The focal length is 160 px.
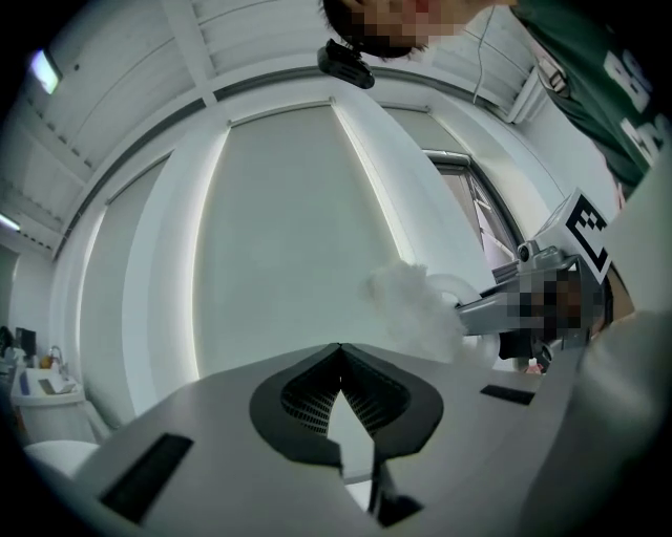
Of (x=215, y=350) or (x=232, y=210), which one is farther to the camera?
(x=232, y=210)

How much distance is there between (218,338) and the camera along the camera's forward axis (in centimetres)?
41.5

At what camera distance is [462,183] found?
0.82 meters

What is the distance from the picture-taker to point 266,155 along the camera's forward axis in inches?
25.53

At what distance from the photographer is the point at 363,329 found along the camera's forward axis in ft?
1.38

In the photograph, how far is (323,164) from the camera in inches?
24.14

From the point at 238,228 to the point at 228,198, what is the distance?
0.606 feet

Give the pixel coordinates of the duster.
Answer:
(412,303)

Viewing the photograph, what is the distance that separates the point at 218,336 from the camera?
16.41 inches

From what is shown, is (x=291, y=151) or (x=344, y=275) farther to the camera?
(x=291, y=151)

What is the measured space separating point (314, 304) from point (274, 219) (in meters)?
0.33

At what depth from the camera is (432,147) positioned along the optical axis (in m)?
0.71

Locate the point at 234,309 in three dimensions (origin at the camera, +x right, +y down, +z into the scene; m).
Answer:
(-0.317, 0.130, 0.443)

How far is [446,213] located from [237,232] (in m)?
0.66

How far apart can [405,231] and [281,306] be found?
43.3cm

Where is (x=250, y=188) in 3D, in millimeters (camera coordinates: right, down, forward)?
(-361, -344, 585)

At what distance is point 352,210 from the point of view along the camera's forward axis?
0.54 meters

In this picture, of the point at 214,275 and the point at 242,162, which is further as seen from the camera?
the point at 242,162
